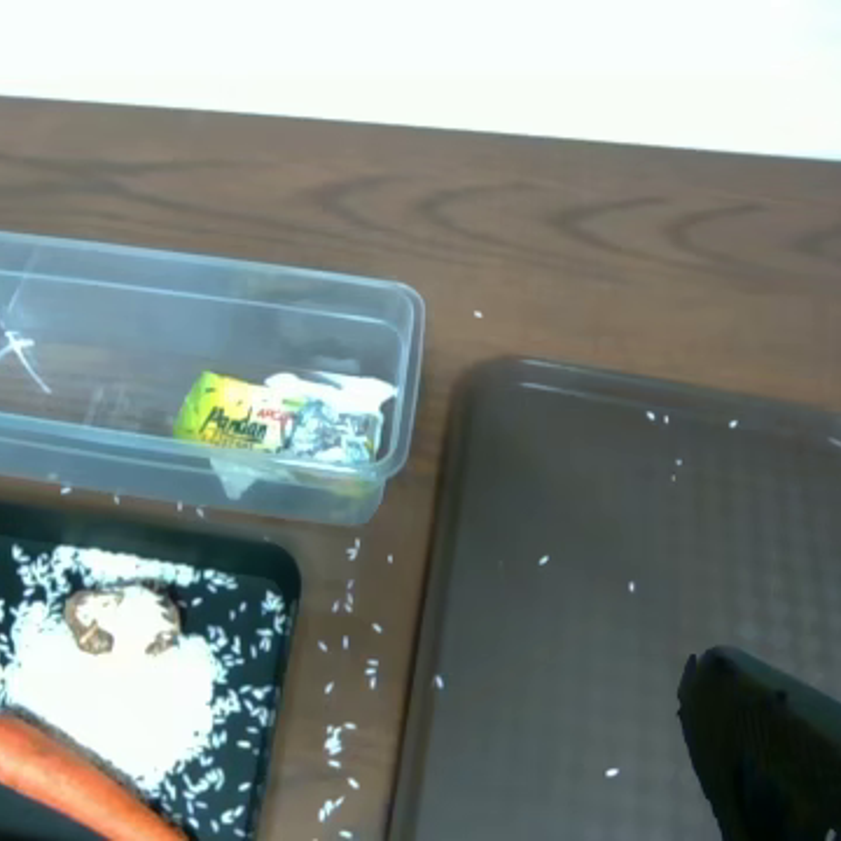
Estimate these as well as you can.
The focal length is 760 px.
left-right and up-down from the gripper's centerline to the carrot: left 6.4 inches, then down 10.2 inches
jaw tips to the carrot forward along the approach axis: 8.1 inches
